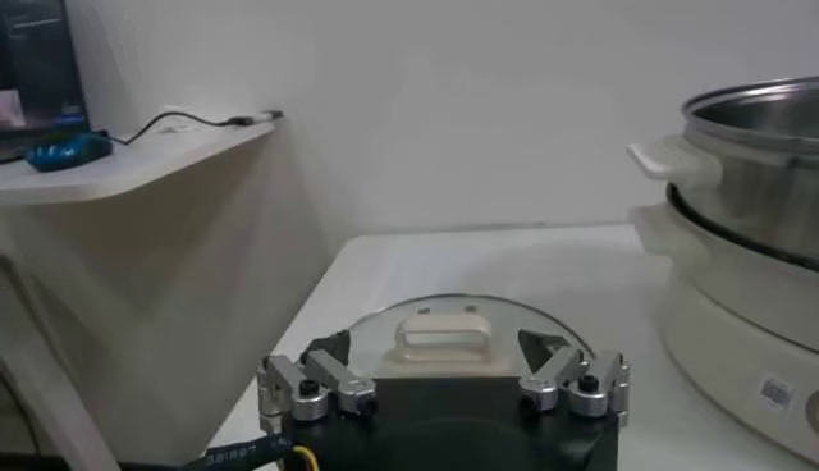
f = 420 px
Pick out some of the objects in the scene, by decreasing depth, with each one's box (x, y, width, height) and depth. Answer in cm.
1. black computer monitor: [0, 0, 90, 160]; 68.0 cm
2. black usb cable: [109, 110, 174, 36]; 65.2 cm
3. blue computer mouse: [26, 132, 87, 40]; 47.3 cm
4. glass pot lid: [682, 77, 137, 83]; 38.3 cm
5. glass pot lid: [348, 294, 244, 84]; 35.5 cm

